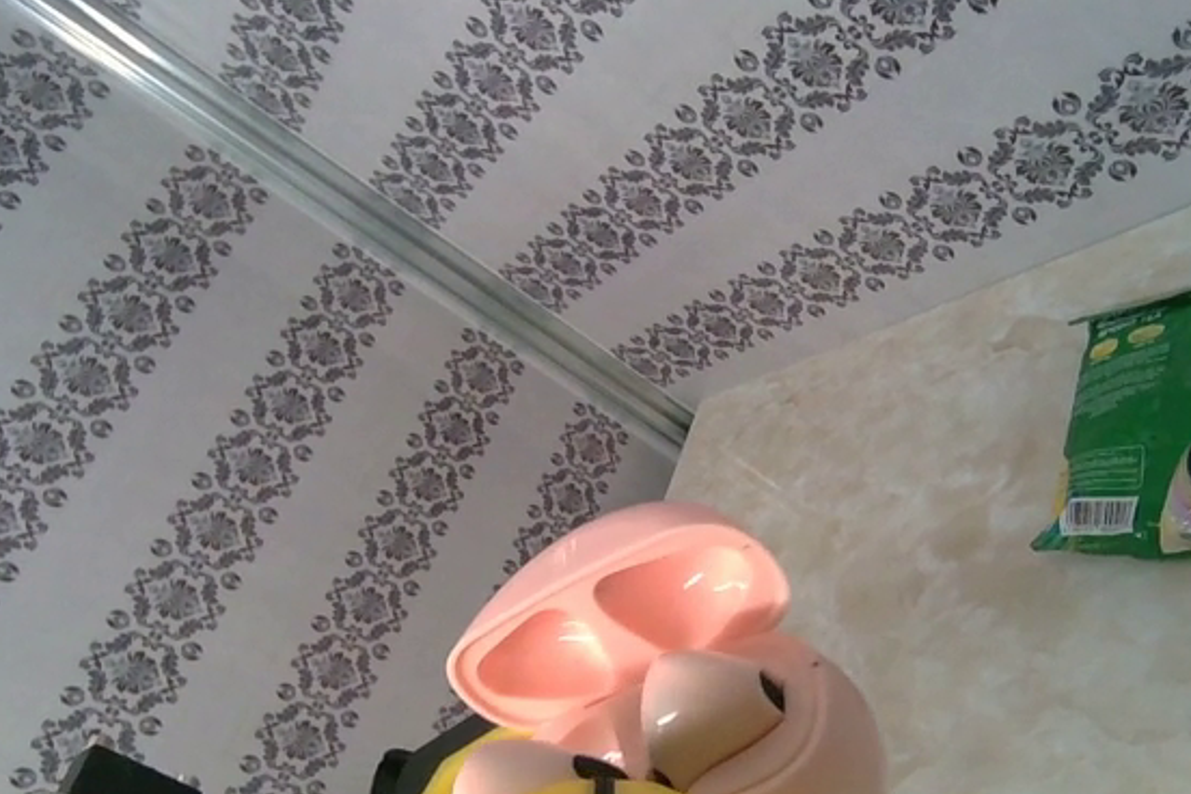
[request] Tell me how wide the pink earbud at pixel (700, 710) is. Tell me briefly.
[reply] Just about 15 millimetres.
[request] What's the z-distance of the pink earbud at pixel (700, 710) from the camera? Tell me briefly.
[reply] The pink earbud at pixel (700, 710) sits about 91 millimetres away.
